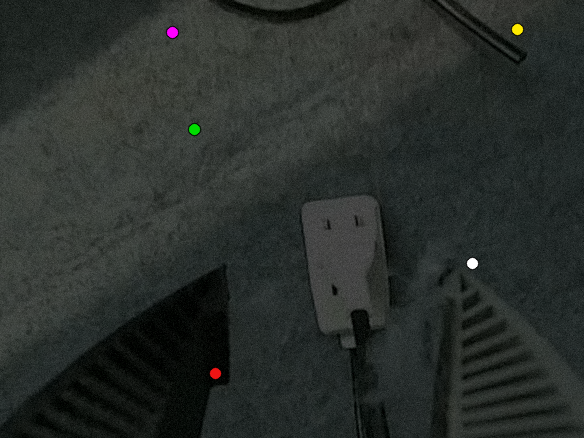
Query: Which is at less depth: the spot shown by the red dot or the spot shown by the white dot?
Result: the spot shown by the red dot
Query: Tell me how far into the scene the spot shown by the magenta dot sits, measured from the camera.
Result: ~282 mm
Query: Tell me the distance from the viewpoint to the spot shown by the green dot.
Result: ~285 mm
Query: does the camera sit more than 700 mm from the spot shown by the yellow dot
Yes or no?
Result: no
